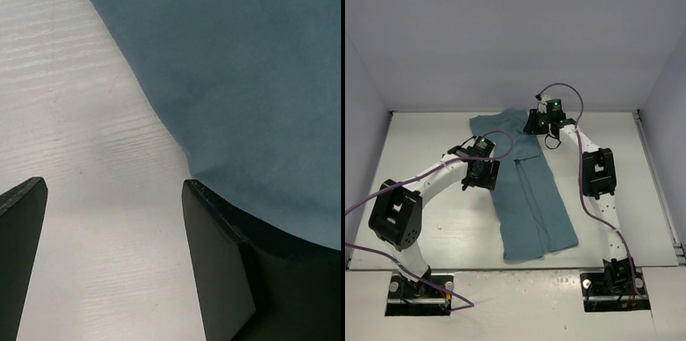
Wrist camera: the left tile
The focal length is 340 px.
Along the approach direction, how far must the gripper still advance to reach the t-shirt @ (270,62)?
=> About 3 in along the axis.
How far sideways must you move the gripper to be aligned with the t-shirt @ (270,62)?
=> Should be 3 in to the right.
